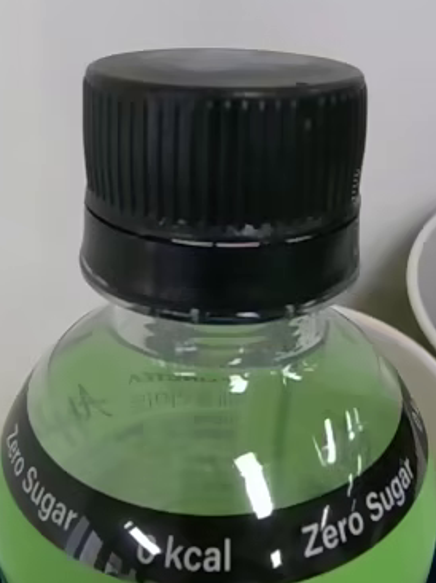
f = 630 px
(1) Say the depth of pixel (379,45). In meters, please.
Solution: 0.328 meters
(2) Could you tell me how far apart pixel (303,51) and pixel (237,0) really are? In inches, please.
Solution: 1.8 inches
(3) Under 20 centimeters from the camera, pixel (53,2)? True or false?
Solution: false
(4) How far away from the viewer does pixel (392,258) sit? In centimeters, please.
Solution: 43.5 centimeters
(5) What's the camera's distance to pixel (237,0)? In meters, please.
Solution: 0.279 meters
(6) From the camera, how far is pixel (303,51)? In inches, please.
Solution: 12.2 inches
